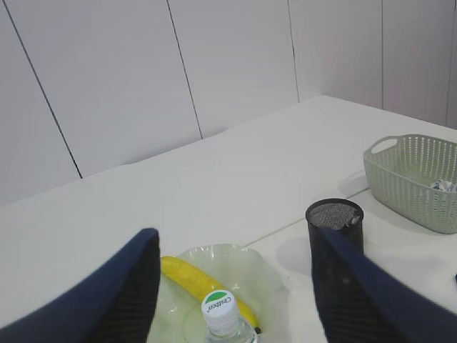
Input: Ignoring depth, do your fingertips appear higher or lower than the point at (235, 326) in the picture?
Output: In the picture, the fingertips appear higher than the point at (235, 326).
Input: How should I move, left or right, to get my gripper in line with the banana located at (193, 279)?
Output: Hmm, left.
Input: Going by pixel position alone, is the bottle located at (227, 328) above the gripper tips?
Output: No.
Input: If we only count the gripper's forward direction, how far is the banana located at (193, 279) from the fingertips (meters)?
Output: Something like 0.331 m.
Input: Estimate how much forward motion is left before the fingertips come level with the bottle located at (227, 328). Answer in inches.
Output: 5.4 in or so.
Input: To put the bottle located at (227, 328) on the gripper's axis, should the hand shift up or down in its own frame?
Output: It's down in the gripper's frame.
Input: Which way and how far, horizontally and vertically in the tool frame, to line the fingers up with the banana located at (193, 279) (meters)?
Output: Move 0.059 m to the left and 0.287 m down.
